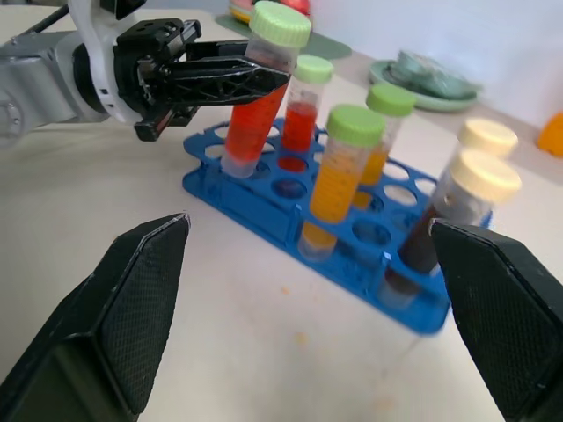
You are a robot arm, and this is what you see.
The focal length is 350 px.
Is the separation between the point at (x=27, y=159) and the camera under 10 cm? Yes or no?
No.
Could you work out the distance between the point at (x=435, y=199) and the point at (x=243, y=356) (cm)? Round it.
15 cm.
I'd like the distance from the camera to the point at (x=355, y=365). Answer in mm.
211 mm.
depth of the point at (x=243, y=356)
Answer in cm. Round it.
21 cm.
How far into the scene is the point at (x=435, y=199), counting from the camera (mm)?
200 mm.
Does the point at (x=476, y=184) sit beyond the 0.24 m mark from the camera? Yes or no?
No.
